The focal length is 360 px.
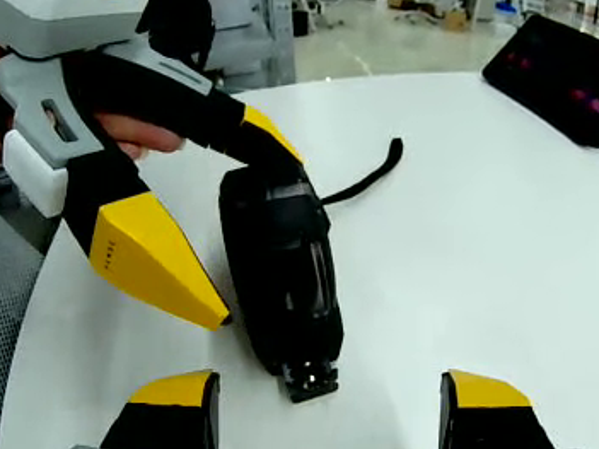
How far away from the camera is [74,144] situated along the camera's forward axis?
98mm

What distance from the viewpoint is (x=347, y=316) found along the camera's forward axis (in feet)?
0.666

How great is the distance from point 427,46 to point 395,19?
116.0cm

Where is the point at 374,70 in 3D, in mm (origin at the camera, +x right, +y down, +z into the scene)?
(536, -1114, 2415)

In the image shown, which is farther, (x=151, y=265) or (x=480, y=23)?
(x=480, y=23)

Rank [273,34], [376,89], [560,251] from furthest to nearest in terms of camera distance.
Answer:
1. [273,34]
2. [376,89]
3. [560,251]

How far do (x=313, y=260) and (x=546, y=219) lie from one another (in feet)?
0.701

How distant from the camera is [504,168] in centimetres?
29.4

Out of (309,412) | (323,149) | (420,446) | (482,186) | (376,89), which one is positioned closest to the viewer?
(420,446)

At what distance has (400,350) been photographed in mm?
182

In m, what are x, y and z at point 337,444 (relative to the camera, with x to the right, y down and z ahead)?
(0.015, 0.105, 0.148)

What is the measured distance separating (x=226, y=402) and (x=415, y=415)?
9.5cm

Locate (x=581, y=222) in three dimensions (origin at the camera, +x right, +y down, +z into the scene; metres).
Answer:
(0.230, 0.004, 0.232)

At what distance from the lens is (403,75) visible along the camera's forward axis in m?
0.482

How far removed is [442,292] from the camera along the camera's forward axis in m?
0.207

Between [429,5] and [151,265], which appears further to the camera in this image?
[429,5]

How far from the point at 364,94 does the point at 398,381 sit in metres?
0.362

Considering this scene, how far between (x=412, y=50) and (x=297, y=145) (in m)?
2.967

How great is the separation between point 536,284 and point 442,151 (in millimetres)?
168

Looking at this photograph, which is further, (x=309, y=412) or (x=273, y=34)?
(x=273, y=34)

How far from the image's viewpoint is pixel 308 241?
0.145m

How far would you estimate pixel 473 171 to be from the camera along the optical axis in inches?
11.56

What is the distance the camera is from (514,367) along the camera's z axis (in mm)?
161
